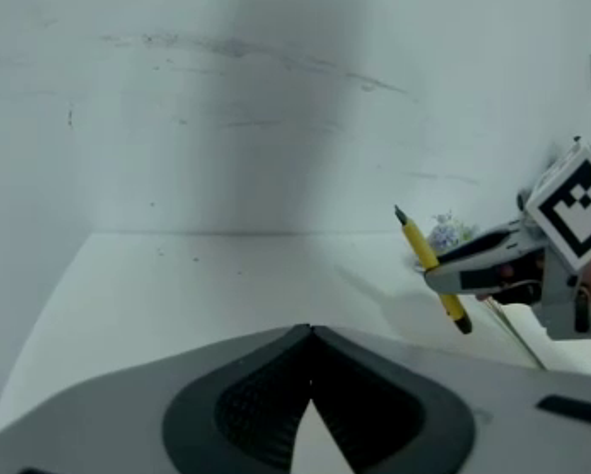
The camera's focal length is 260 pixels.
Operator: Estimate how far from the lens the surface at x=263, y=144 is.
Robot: 37.9 centimeters.
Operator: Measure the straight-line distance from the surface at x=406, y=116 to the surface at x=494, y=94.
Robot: 31.7 centimeters.
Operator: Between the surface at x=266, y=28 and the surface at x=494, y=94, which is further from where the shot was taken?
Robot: The surface at x=494, y=94.
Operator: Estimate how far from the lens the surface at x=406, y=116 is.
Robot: 43.3 centimeters.
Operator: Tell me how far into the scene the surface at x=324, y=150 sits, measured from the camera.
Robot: 41.6 centimeters.
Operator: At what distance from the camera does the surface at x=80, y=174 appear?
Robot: 31.3 centimeters.
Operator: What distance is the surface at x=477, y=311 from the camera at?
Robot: 33.2 centimeters.
